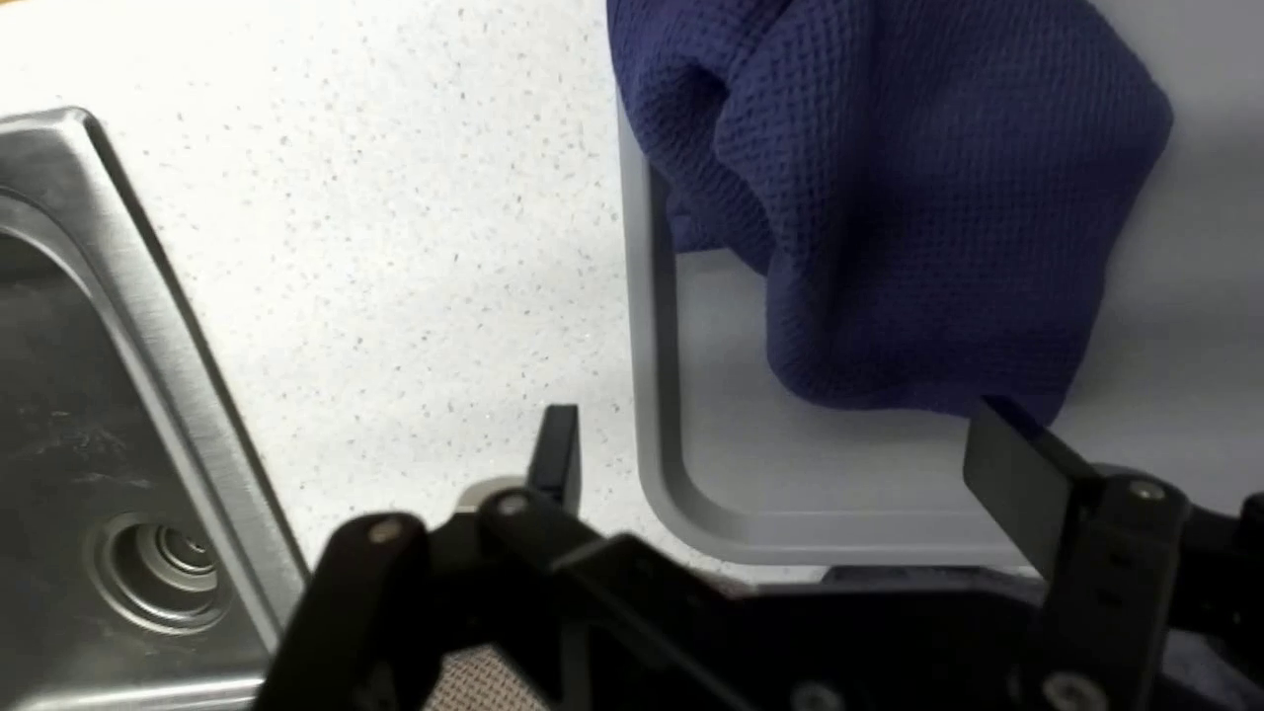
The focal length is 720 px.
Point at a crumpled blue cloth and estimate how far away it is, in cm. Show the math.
Location: (939, 208)
Edge pixels: (667, 212), (1130, 212)
Size in pixels = 1130 - 667 = 463 px
Actual size ≈ 18.0 cm
Depth = focal length * actual size / size in pixels = 720 * 18.0 / 463 = 28.0 cm
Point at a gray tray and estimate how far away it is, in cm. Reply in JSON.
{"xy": [789, 484], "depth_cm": 35.2}
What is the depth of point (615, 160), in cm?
30.3
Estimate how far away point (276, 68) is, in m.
0.30
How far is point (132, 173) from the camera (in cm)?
31.7
